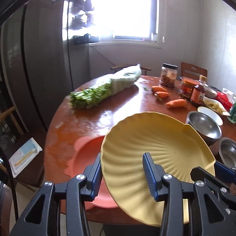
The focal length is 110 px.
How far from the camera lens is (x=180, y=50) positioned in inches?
44.84

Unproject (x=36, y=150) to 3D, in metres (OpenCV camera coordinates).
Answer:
(-0.570, 0.207, 0.594)

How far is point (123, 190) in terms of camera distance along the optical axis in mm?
88

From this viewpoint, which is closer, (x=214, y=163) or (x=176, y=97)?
(x=214, y=163)

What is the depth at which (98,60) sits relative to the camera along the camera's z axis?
1.312 m

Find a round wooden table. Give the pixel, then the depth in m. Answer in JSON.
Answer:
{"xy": [96, 116], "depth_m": 0.363}

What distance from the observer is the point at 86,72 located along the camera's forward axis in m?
1.244

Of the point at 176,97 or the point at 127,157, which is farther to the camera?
the point at 176,97

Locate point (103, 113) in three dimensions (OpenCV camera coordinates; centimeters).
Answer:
(-5.0, -1.5, 37.4)

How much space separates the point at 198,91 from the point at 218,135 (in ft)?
0.902

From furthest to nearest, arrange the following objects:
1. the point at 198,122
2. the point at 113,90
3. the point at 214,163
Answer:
the point at 113,90 → the point at 198,122 → the point at 214,163

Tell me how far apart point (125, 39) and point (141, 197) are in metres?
1.507

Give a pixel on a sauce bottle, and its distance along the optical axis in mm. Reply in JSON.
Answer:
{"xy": [198, 93], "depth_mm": 406}

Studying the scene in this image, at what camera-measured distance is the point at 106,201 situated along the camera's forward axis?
140 mm

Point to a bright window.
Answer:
(125, 19)

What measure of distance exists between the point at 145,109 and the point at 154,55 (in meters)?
1.227

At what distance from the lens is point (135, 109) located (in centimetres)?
39.6

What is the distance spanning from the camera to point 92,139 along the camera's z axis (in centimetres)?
24.1

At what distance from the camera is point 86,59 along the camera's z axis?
117.9 centimetres

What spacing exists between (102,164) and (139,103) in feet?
1.202
